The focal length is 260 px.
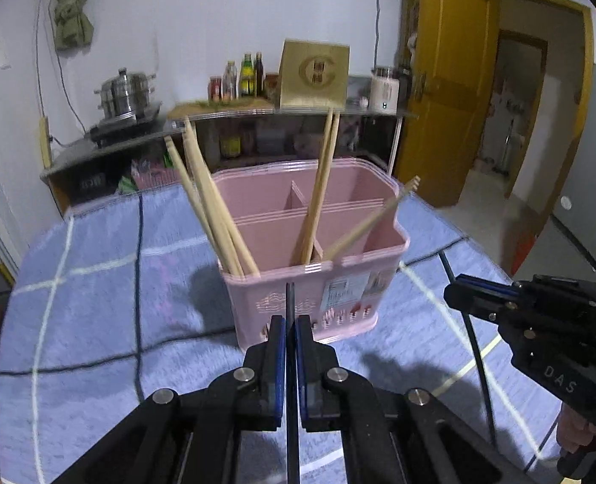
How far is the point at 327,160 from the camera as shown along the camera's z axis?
6.93 inches

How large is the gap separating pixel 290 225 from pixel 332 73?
3.428 ft

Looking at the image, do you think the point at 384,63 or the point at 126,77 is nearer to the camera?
the point at 126,77

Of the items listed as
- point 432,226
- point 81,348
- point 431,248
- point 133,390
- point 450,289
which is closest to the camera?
point 450,289

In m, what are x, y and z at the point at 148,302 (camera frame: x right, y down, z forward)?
(-0.173, 0.069, 0.261)

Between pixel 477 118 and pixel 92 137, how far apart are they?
7.538 ft

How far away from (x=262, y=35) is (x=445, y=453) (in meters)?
1.61

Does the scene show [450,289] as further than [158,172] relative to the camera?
No

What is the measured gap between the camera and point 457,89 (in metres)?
1.21

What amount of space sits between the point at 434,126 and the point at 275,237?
1.59m

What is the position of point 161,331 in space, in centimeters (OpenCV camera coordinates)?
(-14.3, 9.2, 23.4)

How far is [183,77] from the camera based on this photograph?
111.6cm

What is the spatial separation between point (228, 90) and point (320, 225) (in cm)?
135.5

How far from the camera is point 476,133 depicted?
4.952ft

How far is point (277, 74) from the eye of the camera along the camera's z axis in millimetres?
1241

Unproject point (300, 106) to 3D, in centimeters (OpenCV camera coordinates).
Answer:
(1.4, -60.0, 104.2)

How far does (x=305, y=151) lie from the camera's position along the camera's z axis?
1459 millimetres

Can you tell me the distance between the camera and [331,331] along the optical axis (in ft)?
0.80

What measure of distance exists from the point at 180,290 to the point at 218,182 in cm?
14.8

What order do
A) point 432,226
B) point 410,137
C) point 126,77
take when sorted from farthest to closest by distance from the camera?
point 410,137 > point 126,77 > point 432,226

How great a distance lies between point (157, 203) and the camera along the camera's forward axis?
0.41m

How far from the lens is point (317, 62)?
900mm

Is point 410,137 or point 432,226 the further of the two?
point 410,137
